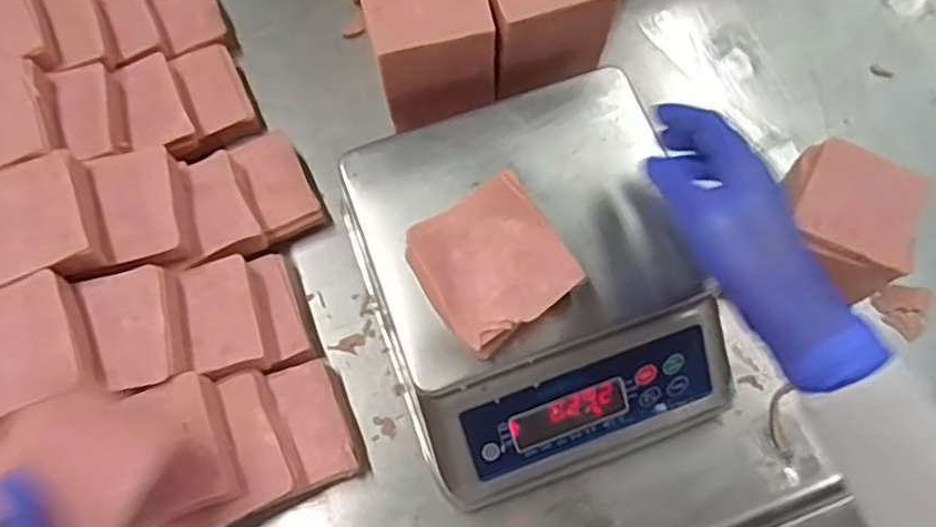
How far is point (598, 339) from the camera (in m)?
0.475
